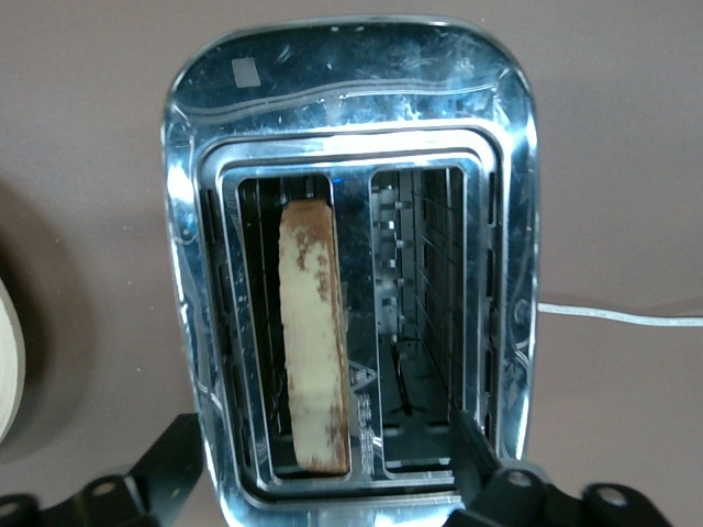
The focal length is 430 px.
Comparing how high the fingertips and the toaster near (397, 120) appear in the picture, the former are lower.
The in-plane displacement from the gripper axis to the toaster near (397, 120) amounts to 1.1 inches to the right and 4.5 inches up.
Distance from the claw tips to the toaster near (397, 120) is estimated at 4.6 inches.
